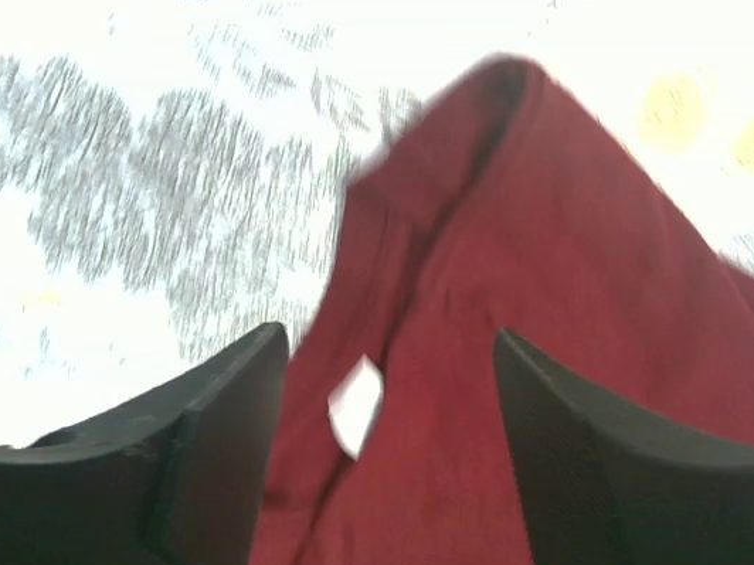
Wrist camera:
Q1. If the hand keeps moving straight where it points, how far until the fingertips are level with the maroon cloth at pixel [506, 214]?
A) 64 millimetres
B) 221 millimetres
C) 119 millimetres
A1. A

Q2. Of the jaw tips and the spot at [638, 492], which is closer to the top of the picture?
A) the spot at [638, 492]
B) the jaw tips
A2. B

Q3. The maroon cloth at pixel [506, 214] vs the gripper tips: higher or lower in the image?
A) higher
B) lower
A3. A

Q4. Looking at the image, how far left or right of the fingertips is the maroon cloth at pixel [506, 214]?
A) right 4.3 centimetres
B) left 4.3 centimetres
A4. A

